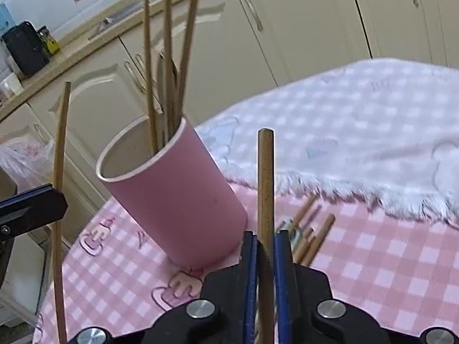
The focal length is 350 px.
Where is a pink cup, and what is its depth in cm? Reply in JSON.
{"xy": [176, 191], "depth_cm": 23.4}
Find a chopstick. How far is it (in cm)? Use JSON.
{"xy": [56, 186], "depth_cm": 17.4}
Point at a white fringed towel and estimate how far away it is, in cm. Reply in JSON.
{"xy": [431, 143], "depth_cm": 27.7}
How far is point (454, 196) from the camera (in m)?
0.225
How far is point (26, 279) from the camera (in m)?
0.831
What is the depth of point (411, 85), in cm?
34.5
